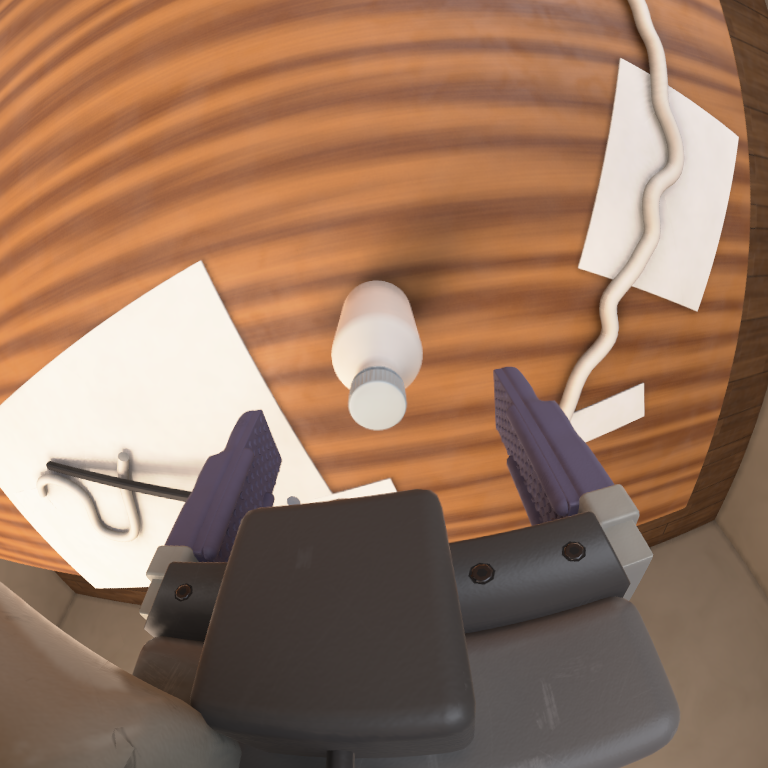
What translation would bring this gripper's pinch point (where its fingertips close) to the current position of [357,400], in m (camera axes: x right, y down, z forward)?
(-0.012, -0.006, 0.036)

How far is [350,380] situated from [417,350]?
0.151ft

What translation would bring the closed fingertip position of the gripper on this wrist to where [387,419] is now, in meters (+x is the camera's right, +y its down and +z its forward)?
(0.003, 0.004, 0.041)

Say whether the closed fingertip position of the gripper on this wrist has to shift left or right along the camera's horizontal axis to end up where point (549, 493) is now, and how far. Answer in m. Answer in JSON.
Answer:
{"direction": "right", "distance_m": 0.043}

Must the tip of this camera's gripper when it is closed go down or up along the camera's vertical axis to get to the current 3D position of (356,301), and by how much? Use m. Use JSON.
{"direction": "up", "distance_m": 0.074}

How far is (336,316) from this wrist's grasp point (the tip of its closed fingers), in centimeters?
19.9

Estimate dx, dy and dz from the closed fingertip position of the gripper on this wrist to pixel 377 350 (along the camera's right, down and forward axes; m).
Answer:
(-0.002, -0.033, 0.063)

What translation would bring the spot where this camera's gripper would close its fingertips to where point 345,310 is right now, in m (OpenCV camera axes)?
(-0.027, -0.068, 0.119)

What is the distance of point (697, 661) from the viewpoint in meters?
1.080

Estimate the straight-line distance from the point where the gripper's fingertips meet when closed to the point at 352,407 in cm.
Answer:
4.0

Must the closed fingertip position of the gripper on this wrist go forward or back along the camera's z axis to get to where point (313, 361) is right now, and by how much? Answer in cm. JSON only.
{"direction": "forward", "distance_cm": 20.0}

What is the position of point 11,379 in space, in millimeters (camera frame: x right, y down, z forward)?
(-516, -6, 355)

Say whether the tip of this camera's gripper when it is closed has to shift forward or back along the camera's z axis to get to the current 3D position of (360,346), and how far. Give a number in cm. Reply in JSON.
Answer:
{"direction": "forward", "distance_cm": 6.7}

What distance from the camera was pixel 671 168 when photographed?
251 millimetres

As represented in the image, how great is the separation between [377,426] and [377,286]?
14.0 cm

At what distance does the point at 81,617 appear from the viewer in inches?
73.13

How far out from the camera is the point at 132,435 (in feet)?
1.290

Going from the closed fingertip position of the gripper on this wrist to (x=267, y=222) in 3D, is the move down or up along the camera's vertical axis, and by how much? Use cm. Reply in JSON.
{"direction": "up", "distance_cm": 15.1}

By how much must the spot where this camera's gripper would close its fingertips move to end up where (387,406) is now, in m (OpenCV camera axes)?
(0.003, -0.003, 0.038)

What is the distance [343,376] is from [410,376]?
0.042 metres
